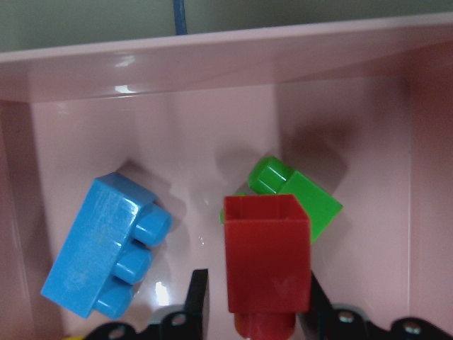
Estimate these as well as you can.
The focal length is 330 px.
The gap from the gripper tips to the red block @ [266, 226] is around 2 inches.
